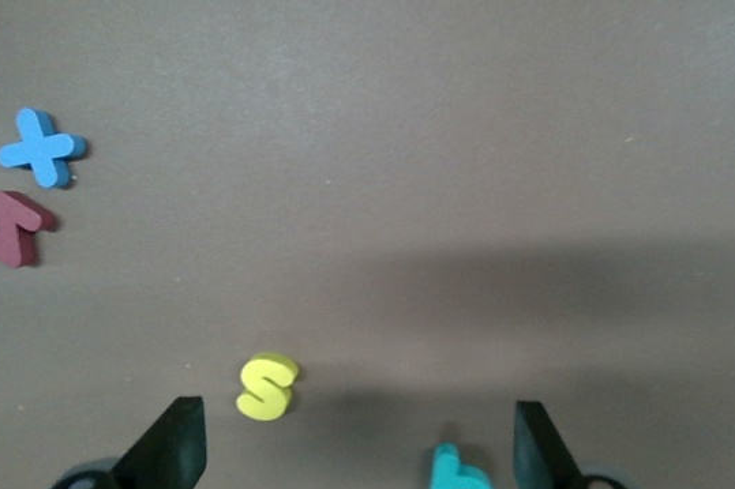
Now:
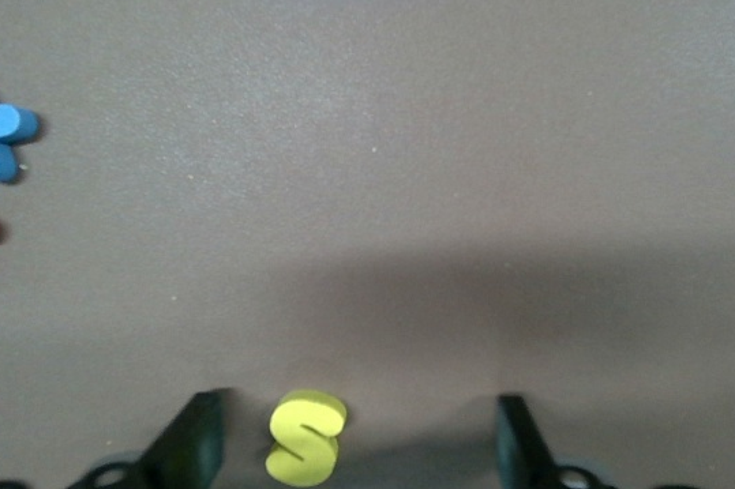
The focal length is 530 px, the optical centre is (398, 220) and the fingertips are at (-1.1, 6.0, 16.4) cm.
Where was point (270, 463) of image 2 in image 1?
[240, 403]
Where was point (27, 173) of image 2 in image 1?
[77, 182]
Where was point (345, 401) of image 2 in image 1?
[300, 362]
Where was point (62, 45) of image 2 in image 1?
[107, 80]
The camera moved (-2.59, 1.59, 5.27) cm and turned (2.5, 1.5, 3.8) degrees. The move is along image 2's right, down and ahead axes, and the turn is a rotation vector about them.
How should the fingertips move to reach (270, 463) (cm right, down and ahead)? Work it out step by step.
Match in image 1: (240, 403)
Lens distortion: small
Corrected for the turn = (240, 403) rotated by (-2.5, -1.5, -3.8) degrees = (236, 442)
Parallax in x = 236 − 270 = -34 px
Pixels from centre = 236 − 398 = -162 px
Depth = (focal length × move right − pixels from centre × move ahead) ÷ parallax = (530 × (-2.59) − (-162) × 5.27) ÷ (-34) = (-1372.7 − (-853.74)) ÷ (-34) = -518.96 ÷ (-34) = 15.3 cm
Right of the camera = (x − centre x) × depth ÷ focal length = (270 − 398) × 15.3 ÷ 530 = -3.7 cm
Down from the camera = (y − centre y) × depth ÷ focal length = (463 − 220) × 15.3 ÷ 530 = 7.0 cm
Offset = (right, down, depth) − fingertips = (-3.7, 7.0, 15.3) − (-1.1, 6.0, 16.4) = (-2.6, 1.0, -1.1) cm
Is that point where the fingertips would close? maybe
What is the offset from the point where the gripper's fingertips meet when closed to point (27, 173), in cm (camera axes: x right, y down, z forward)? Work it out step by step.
Match in image 1: (77, 182)
Lens distortion: small
Corrected for the turn = (77, 182) rotated by (-2.5, -1.5, -3.8) degrees = (57, 227)
Parallax in y = 227 − 173 = 54 px
Pixels from centre = 227 − 220 = 7 px
Depth = (focal length × move down − pixels from centre × move ahead) ÷ parallax = (530 × 1.59 − 7 × 5.27) ÷ 54 = (842.7 − 36.89) ÷ 54 = 805.81 ÷ 54 = 14.9 cm
Right of the camera ≈ -10.6 cm
Down from the camera ≈ -1.3 cm
Offset = (right, down, depth) − fingertips = (-10.6, -1.3, 14.9) − (-1.1, 6.0, 16.4) = (-9.5, -7.3, -1.5) cm
Is that point where the fingertips would close? no
